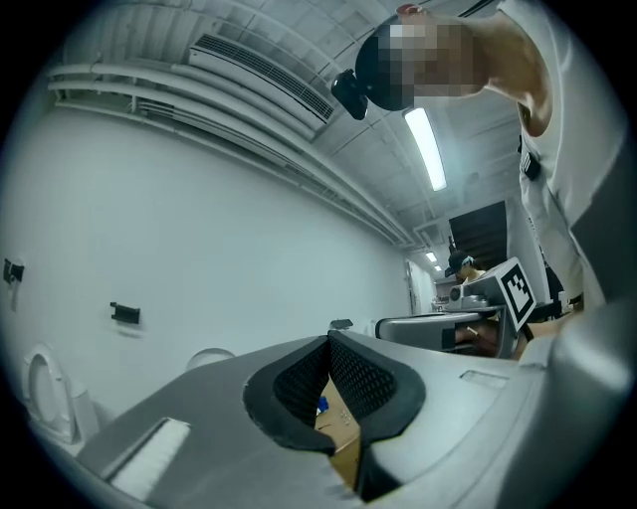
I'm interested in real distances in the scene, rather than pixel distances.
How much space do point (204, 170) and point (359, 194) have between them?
171.6 cm

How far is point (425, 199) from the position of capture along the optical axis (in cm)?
218.9

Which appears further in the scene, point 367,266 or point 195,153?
point 367,266

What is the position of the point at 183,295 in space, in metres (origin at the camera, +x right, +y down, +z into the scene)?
(-0.845, 0.252, 0.717)

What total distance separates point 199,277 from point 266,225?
68.1 centimetres

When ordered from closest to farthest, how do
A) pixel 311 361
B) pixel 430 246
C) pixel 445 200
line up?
pixel 311 361 → pixel 445 200 → pixel 430 246

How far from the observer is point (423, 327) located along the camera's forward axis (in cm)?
11.7

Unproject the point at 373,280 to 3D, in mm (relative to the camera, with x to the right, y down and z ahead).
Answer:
(838, 414, 2306)

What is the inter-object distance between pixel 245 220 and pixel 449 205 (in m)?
3.158

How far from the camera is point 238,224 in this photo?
1.086 meters

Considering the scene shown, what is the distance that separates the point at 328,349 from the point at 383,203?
2.703 metres

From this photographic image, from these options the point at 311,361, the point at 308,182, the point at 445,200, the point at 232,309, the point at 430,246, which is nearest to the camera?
the point at 311,361

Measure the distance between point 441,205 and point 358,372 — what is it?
315.6 cm

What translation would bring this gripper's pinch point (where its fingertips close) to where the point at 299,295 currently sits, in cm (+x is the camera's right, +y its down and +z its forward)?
(-20.4, 31.1, 119.3)

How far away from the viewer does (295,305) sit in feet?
4.091

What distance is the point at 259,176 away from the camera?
1.328m

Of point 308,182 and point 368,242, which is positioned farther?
point 368,242

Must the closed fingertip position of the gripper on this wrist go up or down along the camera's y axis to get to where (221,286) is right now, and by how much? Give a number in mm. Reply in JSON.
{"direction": "down", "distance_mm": 162}

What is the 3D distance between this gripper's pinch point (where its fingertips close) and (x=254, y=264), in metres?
1.122

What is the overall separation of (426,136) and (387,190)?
116.4cm

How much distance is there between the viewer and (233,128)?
901mm

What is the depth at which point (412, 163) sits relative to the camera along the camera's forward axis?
54.70 inches

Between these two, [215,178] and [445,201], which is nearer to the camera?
[215,178]

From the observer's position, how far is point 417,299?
360.2 centimetres

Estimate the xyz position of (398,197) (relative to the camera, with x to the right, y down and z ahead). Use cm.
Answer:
(127.3, -95.1, 222.6)

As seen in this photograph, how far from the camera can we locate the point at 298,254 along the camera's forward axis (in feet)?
4.668

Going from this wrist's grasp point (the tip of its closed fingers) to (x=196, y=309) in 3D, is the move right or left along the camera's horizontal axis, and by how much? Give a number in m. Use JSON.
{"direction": "left", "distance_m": 0.784}
